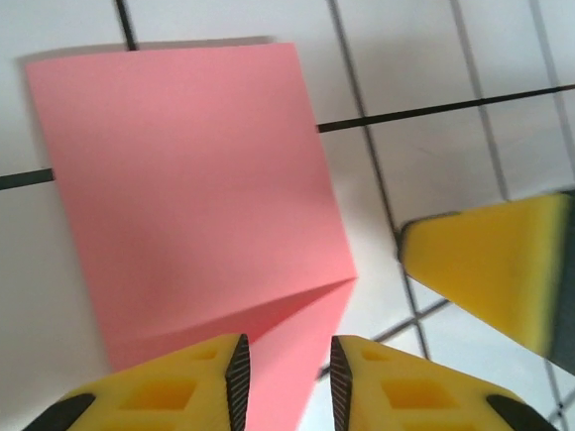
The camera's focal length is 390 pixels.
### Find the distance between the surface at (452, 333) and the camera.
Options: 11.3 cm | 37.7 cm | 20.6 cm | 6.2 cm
20.6 cm

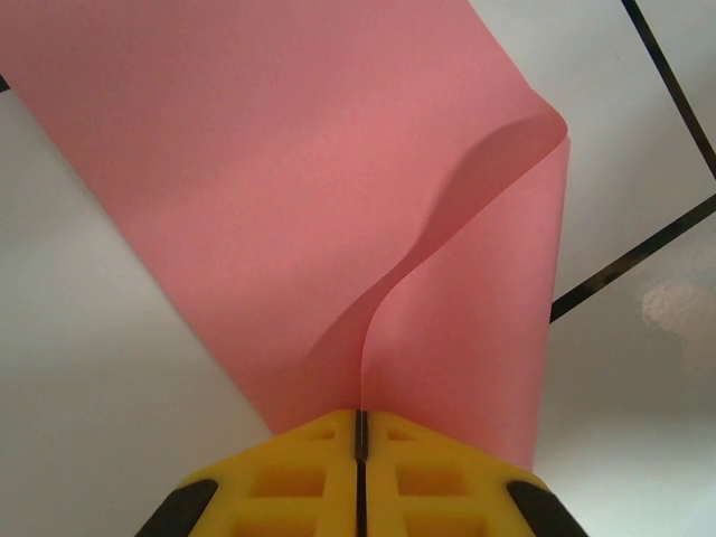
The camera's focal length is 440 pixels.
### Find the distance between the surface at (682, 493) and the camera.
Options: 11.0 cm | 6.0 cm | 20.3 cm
11.0 cm

